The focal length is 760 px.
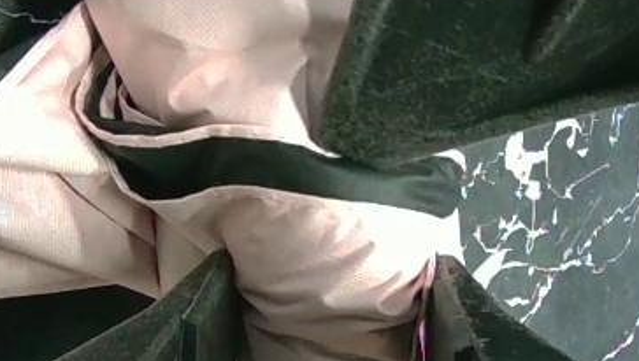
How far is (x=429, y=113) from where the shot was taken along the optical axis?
0.333ft

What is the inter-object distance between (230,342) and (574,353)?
172mm

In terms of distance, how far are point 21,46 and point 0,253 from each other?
3.7 cm

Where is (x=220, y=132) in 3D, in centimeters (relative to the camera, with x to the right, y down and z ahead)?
(-1.5, -0.8, 12.1)

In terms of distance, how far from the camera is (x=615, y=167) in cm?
27.2

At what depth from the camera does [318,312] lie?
0.412 ft

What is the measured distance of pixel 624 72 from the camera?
91 mm

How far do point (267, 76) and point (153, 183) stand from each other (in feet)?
0.088

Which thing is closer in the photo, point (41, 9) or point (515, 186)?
point (41, 9)

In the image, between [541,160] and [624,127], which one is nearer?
[541,160]

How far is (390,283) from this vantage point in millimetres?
123

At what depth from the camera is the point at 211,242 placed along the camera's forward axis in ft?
0.430

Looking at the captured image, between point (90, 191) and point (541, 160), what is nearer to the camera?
point (90, 191)

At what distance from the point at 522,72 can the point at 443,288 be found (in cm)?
4.1

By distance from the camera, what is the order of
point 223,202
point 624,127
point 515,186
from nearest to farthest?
point 223,202, point 515,186, point 624,127

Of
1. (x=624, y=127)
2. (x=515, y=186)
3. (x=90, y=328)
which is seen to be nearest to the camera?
(x=90, y=328)

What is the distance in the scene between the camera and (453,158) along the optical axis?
0.474 feet

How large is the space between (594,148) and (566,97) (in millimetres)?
180

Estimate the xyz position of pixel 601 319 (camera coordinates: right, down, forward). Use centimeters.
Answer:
(10.3, 5.1, 27.1)

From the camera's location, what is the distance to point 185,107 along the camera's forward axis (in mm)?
125

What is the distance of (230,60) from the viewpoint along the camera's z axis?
0.406 ft

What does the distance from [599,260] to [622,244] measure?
16 millimetres

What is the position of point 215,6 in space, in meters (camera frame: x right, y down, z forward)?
(-0.016, -0.028, 0.123)
